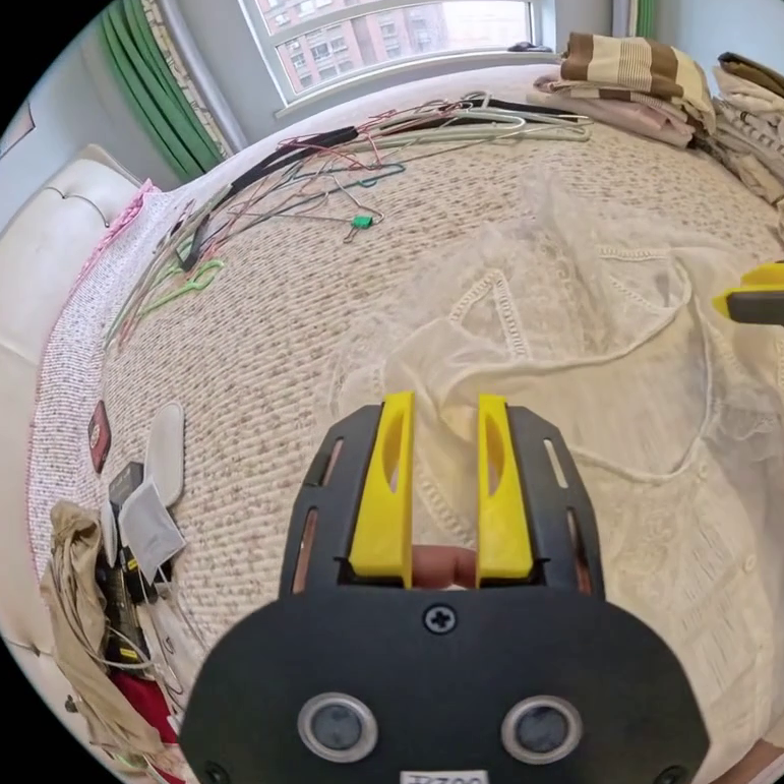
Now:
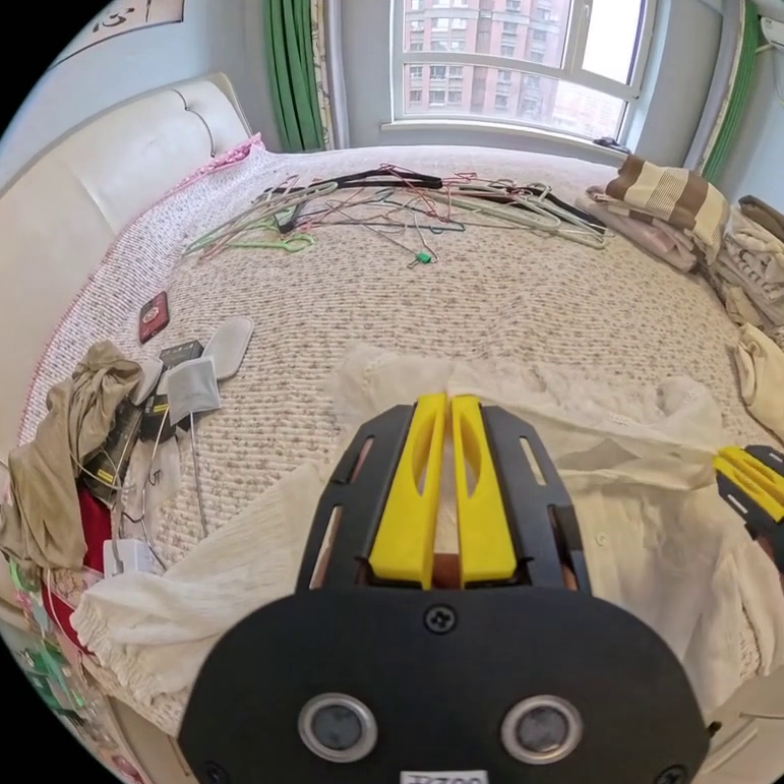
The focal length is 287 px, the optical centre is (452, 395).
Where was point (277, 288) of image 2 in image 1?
[194, 345]
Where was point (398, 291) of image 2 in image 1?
[342, 282]
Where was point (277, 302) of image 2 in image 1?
[198, 365]
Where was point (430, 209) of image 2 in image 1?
[352, 163]
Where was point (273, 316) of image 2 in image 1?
[198, 388]
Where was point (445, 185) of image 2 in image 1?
[362, 132]
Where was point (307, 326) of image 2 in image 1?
[238, 388]
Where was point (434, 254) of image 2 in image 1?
[376, 212]
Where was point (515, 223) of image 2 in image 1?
[466, 140]
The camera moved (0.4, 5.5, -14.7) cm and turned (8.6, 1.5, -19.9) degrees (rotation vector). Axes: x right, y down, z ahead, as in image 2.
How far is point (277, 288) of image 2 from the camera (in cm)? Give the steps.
Same point in image 1: (194, 345)
Lens distortion: too large to triangulate
Depth ~ 43.1 cm
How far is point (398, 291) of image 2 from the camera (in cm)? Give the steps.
Same point in image 1: (342, 282)
Lens distortion: too large to triangulate
Depth ~ 43.1 cm
